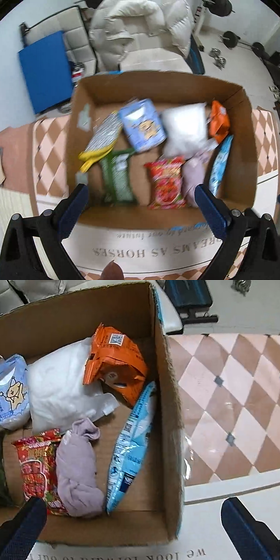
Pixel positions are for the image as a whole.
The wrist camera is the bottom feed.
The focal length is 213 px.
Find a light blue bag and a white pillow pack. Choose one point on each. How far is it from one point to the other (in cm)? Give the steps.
Light blue bag: pixel (131, 445), depth ~ 23.0 cm
White pillow pack: pixel (63, 384), depth ~ 21.6 cm
Offset in the image plane ~ 9.8 cm
Depth offset = 23.0 - 21.6 = 1.4 cm
Distance = sqrt(offset in the image plane**2 + depth offset**2) = sqrt(9.8**2 + 1.4**2) = 9.9 cm
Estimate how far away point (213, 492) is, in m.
0.248
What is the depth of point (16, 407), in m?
0.251
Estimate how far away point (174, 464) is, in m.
0.163
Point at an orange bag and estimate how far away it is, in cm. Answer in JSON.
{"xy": [116, 360], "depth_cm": 20.3}
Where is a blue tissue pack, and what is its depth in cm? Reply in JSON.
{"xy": [9, 392], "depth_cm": 25.5}
